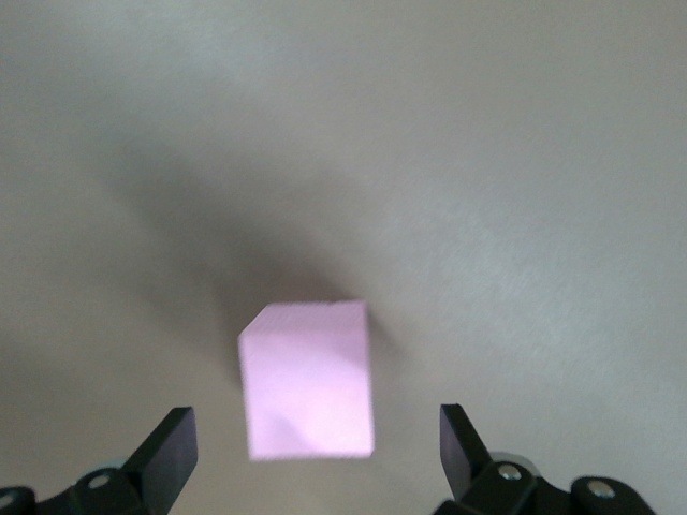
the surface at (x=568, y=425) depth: 25 centimetres
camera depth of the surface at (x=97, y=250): 25 centimetres
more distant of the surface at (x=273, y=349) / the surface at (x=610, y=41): The surface at (x=610, y=41)
